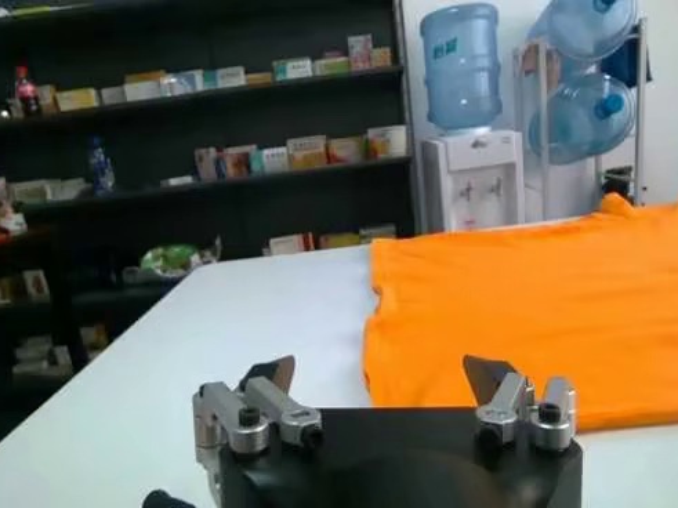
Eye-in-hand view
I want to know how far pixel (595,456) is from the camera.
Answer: Approximately 8.6 in.
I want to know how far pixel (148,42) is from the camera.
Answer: Approximately 70.0 in.
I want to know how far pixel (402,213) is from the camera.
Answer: Approximately 75.5 in.
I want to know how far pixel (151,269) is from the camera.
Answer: Approximately 69.3 in.
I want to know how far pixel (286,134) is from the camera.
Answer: Approximately 73.5 in.
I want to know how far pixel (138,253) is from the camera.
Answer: Approximately 79.0 in.
